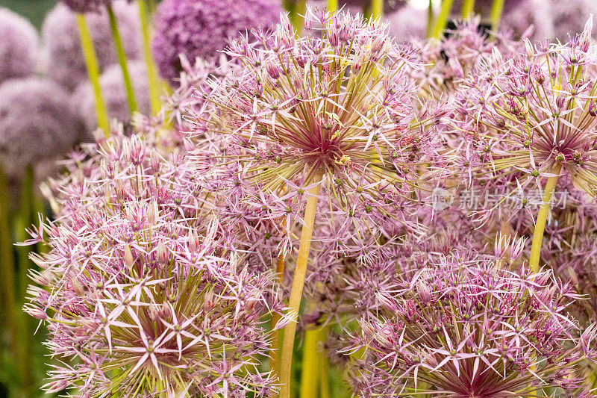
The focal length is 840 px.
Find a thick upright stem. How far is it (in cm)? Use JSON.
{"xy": [93, 73], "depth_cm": 89.8}
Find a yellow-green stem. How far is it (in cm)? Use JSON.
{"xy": [24, 281], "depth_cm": 109.3}
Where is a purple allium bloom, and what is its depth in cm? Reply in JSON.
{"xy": [146, 282], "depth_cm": 61.2}
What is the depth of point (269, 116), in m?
0.638
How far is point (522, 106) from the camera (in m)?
0.649
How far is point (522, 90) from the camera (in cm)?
63.8
